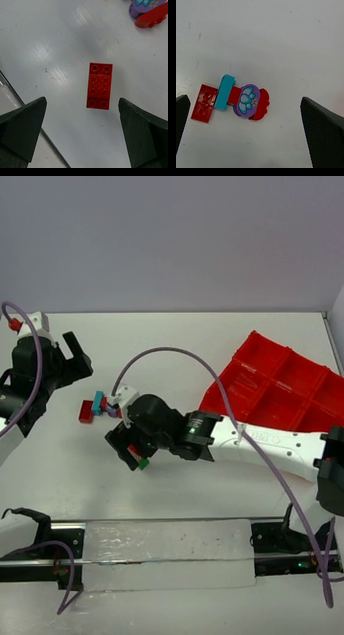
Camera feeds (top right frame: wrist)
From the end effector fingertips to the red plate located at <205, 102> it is 223mm.
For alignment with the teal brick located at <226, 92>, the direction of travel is left.
